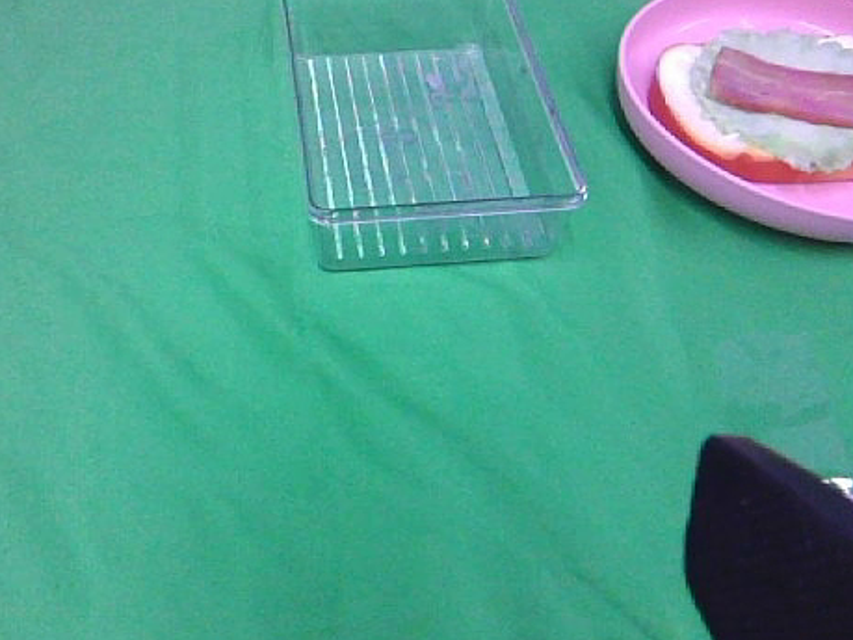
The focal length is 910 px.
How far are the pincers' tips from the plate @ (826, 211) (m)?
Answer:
0.417
